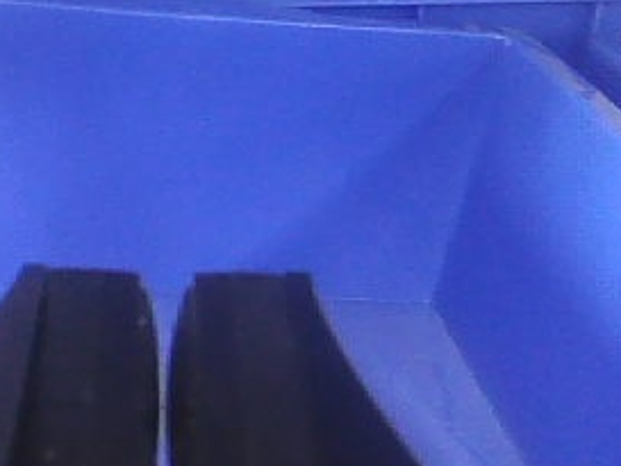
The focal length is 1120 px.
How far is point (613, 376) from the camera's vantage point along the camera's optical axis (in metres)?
0.505

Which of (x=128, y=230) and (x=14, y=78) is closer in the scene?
(x=14, y=78)

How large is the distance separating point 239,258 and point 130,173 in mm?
79

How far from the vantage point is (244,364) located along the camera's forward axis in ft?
0.329

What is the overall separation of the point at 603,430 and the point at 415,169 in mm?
168

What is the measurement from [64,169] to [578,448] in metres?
0.271

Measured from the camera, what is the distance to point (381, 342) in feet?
2.070

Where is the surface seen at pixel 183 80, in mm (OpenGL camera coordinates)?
(-63, 76, -563)

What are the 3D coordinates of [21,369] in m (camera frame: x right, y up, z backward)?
(-0.025, -0.012, -0.097)

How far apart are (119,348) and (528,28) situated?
0.559m

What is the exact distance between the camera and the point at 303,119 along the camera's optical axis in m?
0.590

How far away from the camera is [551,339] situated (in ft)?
1.807

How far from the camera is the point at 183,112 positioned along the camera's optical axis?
571 millimetres

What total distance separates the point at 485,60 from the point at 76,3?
21.4 cm

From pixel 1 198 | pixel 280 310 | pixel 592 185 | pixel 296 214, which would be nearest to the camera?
pixel 280 310

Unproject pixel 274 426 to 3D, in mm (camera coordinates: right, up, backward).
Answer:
(-3, -15, -93)

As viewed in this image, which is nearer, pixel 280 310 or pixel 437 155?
pixel 280 310

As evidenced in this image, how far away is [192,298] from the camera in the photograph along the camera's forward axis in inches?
4.37

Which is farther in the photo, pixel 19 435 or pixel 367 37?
pixel 367 37

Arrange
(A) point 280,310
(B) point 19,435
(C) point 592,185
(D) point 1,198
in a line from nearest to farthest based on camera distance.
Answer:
1. (B) point 19,435
2. (A) point 280,310
3. (C) point 592,185
4. (D) point 1,198

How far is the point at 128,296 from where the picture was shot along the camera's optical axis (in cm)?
11.3

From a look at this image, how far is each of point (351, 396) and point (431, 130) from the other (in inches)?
20.35

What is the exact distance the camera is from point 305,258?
2.059ft
